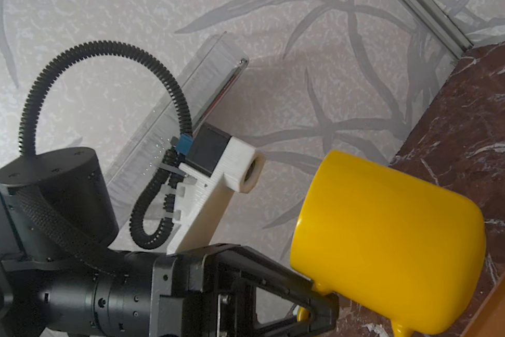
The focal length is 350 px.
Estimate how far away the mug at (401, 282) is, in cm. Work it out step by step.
True span: about 9.5 cm
Edges: (293, 241), (466, 307)
Span in the image = sqrt((466 - 293)^2 + (307 - 241)^2) = 185 px
Depth = focal length * true span / span in the image = 350 * 9.5 / 185 = 18.0 cm
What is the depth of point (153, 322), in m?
0.198
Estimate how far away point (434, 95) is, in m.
0.741
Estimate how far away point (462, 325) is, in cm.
36.3
